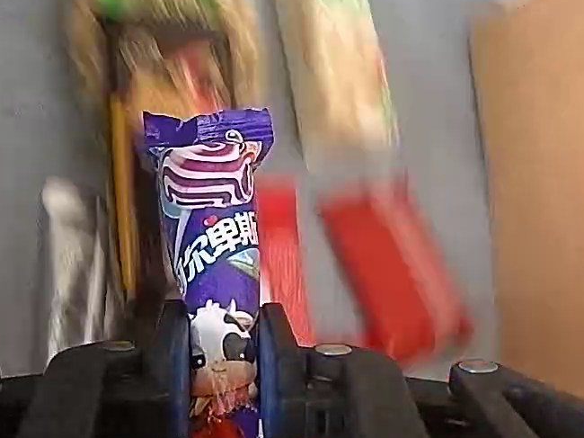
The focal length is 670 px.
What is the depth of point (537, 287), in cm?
29.5
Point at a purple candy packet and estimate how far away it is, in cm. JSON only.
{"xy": [201, 158], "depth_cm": 14.3}
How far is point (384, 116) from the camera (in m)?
0.288
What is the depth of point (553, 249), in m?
0.293
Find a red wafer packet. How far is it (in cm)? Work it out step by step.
Location: (406, 292)
Opposite edges: (365, 186), (427, 354)
Span in pixels = sqrt((427 - 365)^2 + (354 - 186)^2) = 179 px
Real span ≈ 7.9 cm
Depth = focal length * real span / span in pixels = 670 * 7.9 / 179 = 29.6 cm
